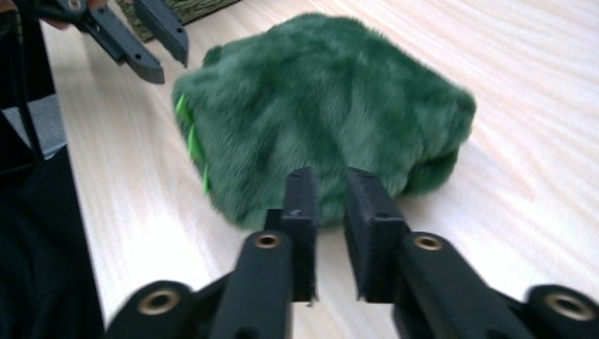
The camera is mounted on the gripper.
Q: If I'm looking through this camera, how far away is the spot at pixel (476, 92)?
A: About 22.3 cm.
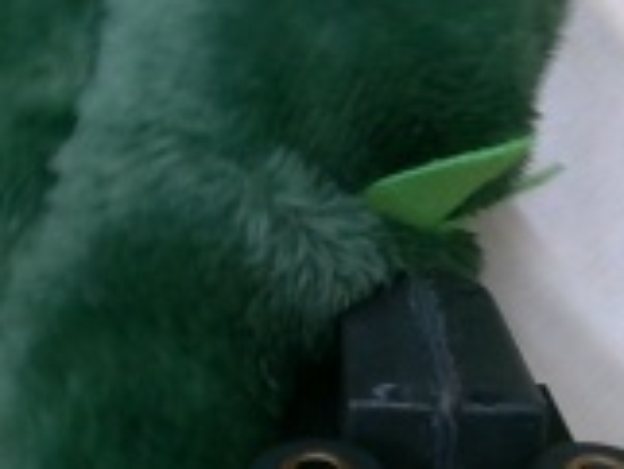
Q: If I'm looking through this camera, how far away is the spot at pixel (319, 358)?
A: About 9.0 cm.
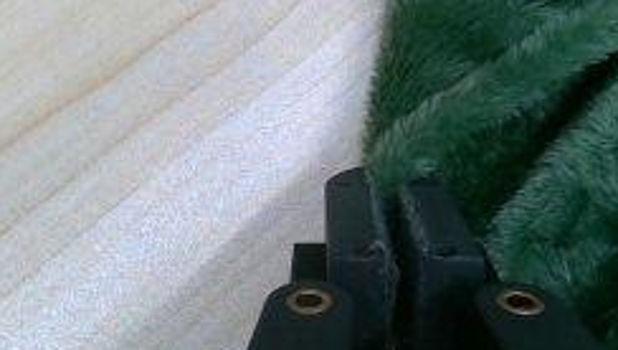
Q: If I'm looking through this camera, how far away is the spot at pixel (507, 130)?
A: About 9.2 cm.
